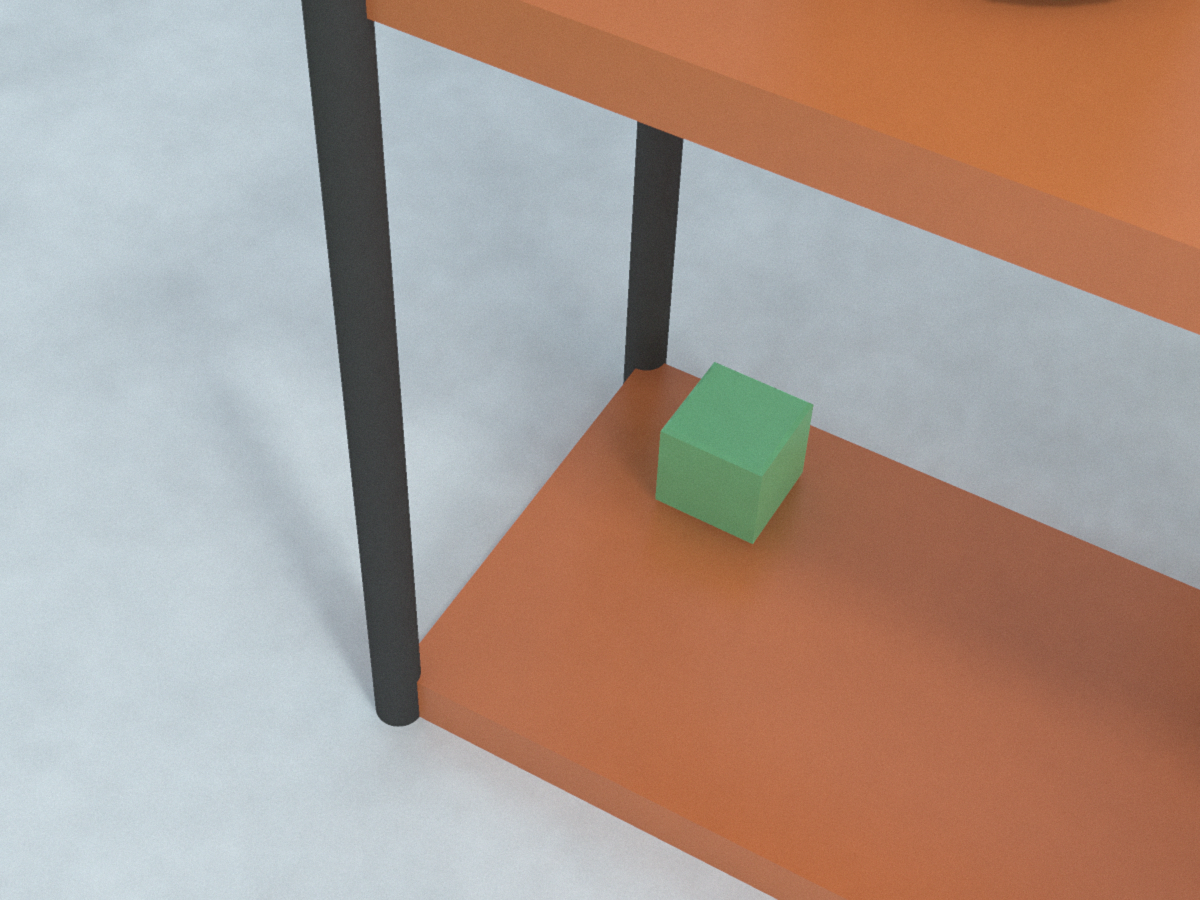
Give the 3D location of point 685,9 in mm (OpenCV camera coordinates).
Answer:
(16, -84, 367)

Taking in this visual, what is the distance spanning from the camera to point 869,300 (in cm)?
70.8

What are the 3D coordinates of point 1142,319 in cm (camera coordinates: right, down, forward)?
(19.9, -4.8, 70.5)

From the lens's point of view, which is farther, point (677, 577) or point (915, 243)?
point (915, 243)

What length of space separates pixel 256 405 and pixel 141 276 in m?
0.080

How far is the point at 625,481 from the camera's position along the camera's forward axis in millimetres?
622

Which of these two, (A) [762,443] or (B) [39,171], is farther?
(B) [39,171]

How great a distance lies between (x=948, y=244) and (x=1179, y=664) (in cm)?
21.1

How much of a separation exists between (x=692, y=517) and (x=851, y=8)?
267 mm

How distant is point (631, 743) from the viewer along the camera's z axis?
1.824 feet

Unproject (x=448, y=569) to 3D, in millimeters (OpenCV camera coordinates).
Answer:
(-49, 38, 619)

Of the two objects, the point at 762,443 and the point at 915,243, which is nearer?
the point at 762,443

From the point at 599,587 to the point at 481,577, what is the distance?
0.037m

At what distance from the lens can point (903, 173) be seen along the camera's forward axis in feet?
1.140

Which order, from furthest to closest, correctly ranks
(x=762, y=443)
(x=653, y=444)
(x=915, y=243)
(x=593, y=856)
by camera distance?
(x=915, y=243), (x=653, y=444), (x=762, y=443), (x=593, y=856)

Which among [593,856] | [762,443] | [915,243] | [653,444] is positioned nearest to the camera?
[593,856]

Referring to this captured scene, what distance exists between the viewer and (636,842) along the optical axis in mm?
555

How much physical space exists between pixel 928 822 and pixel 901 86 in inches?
10.14

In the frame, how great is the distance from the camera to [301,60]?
0.794m

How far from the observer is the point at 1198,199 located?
1.096 feet

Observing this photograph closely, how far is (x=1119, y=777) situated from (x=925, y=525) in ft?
0.339

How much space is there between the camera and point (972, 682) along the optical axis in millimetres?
574

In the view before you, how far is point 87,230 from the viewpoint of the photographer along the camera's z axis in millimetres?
721
